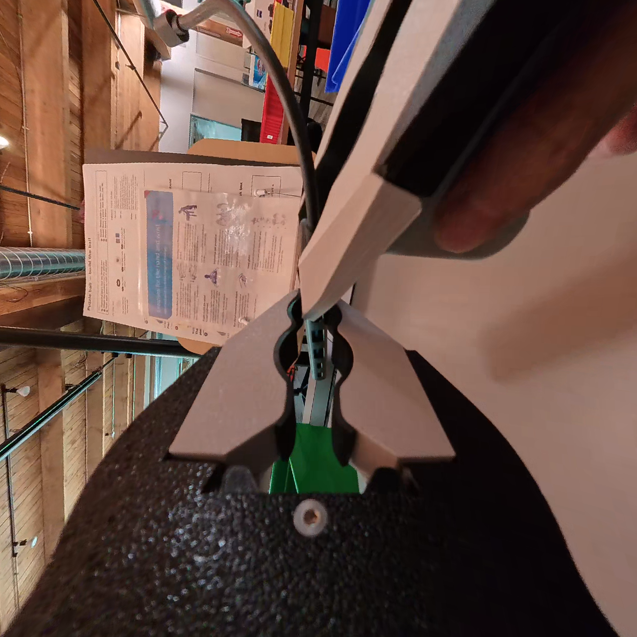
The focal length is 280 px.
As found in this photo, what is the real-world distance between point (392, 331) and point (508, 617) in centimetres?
31.9

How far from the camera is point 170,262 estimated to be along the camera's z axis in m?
0.47

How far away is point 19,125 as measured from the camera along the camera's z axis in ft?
10.27

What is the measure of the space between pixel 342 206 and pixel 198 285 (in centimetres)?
44.5

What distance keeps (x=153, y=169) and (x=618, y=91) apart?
0.56 m

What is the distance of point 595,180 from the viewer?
0.16 metres

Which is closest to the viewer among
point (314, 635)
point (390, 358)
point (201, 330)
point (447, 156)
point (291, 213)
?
point (314, 635)

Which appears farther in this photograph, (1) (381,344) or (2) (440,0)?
(1) (381,344)

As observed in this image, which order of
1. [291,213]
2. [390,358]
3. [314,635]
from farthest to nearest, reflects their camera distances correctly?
1. [291,213]
2. [390,358]
3. [314,635]

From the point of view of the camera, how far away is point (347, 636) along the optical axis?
0.123ft

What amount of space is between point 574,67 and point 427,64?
29mm

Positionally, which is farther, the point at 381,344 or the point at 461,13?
the point at 381,344

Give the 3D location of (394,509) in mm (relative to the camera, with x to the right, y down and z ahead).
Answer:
(14, 35, 51)

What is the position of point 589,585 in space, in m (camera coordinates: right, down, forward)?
(0.137, 0.135, 0.143)

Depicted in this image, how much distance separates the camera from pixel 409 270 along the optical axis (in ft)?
1.08

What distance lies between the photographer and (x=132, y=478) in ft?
0.19

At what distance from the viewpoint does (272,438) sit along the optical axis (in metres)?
0.07

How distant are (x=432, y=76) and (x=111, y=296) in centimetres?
63.2

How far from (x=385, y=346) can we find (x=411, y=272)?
0.25 m

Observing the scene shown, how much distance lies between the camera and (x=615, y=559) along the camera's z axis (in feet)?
0.44

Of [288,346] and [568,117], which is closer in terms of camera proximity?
[568,117]

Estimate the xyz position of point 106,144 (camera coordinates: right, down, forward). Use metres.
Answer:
(-3.330, -2.737, 4.411)

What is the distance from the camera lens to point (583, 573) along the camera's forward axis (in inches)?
5.76
